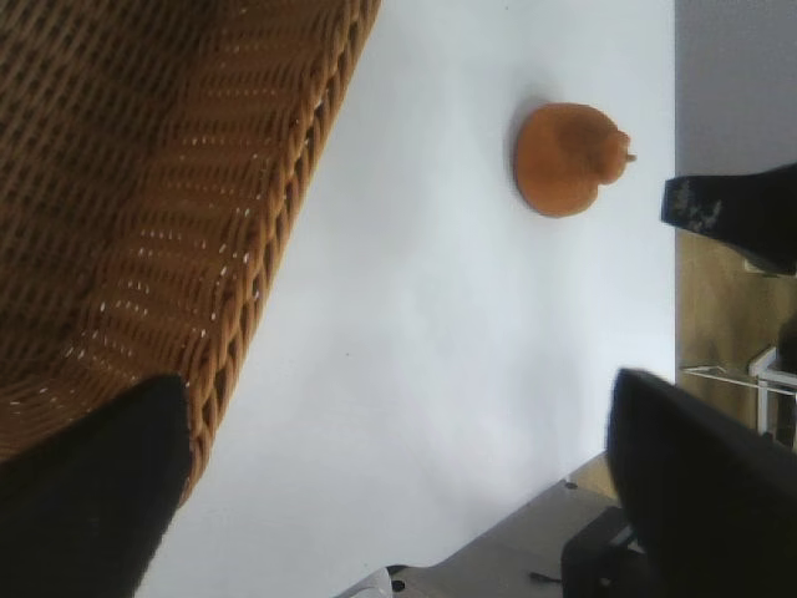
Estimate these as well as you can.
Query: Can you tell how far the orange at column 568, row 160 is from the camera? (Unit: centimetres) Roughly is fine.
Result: 47 centimetres
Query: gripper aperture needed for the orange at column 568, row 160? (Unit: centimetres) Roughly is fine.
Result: 8 centimetres
